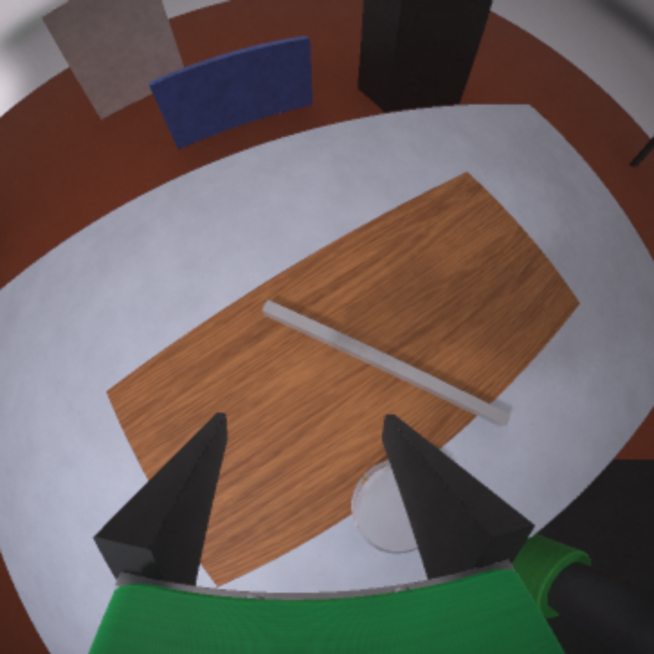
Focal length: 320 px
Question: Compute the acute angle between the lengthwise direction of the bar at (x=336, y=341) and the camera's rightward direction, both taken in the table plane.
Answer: ~25 degrees

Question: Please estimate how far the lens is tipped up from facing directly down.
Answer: ~19 degrees

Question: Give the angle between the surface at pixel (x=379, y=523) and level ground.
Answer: ~0 degrees

